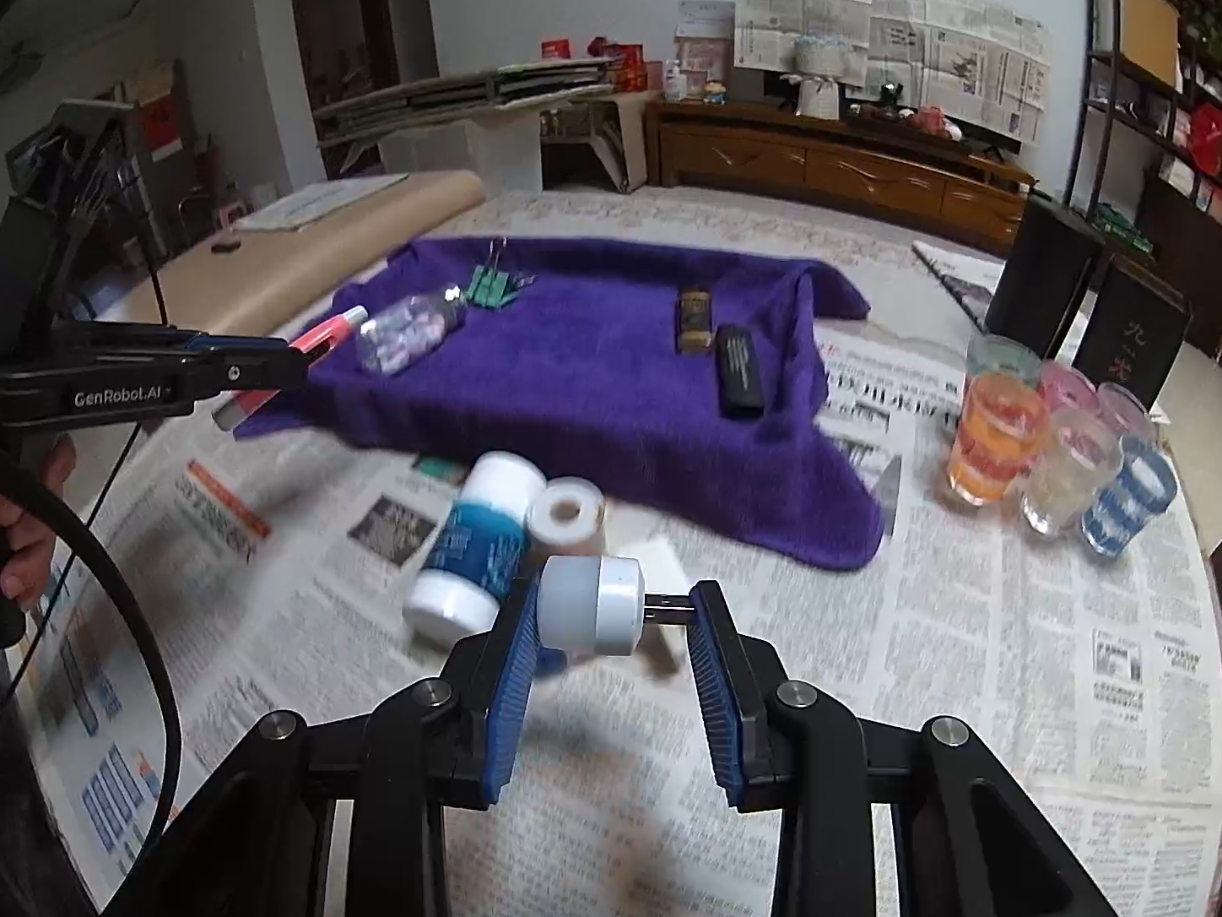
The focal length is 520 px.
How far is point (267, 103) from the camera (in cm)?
223.6
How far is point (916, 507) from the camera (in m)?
0.221
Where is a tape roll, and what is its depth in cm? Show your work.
Pixel: (564, 522)
Edges: (526, 524), (605, 513)
Span in the image = sqrt((605 - 526)^2 + (524 - 513)^2) = 80 px
Physical span ≈ 3.0 cm
Depth = focal length * physical span / span in the image = 520 * 3.0 / 80 = 19.5 cm
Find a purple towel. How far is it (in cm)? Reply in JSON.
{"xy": [573, 377], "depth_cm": 29.9}
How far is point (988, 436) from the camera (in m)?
0.194
